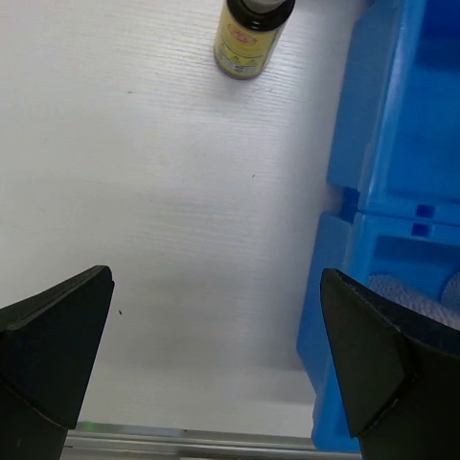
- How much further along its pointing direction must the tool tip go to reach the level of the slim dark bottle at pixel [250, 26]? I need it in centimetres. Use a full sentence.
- The fingertips would draw level with the slim dark bottle at pixel [250, 26] after a forward move of 12.4 centimetres.
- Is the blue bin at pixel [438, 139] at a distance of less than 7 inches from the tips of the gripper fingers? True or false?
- false
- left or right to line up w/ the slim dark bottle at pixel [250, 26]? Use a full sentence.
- In this image, the slim dark bottle at pixel [250, 26] sits on the gripper's right.
